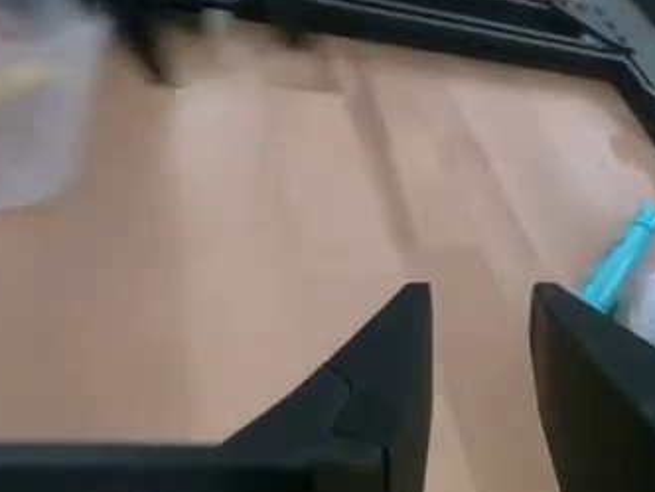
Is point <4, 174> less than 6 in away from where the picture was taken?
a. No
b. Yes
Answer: a
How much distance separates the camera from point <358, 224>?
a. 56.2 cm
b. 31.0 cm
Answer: b
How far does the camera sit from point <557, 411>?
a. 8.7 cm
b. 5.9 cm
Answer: a
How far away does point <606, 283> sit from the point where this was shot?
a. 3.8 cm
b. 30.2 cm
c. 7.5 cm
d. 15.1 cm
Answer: b
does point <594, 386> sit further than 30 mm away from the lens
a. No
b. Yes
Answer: b
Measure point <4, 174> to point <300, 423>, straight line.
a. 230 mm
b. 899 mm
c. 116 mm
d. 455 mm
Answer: a
